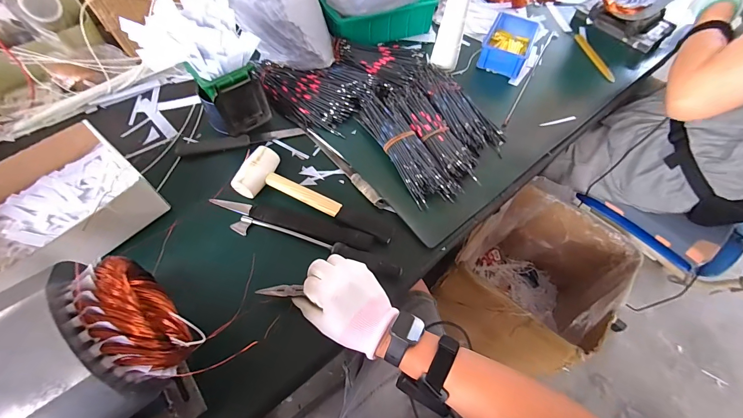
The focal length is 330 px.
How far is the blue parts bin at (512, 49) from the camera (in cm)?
73.8
